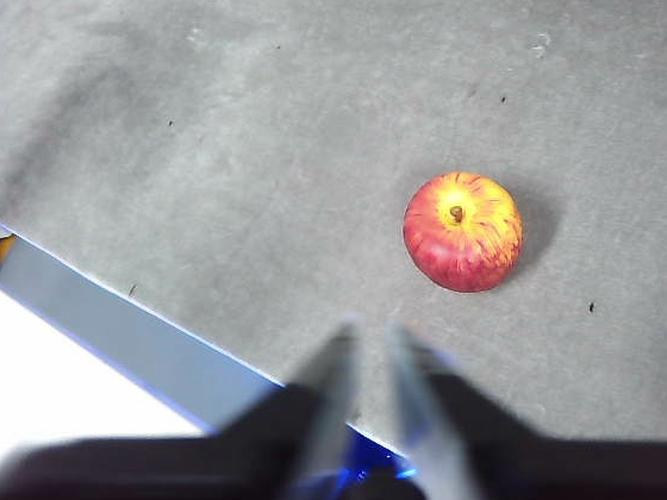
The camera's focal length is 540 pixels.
> Could you estimate how far the apple at (462, 224) is from the camera?
307 millimeters
> Left or right of the gripper: the apple at (462, 224)?
right
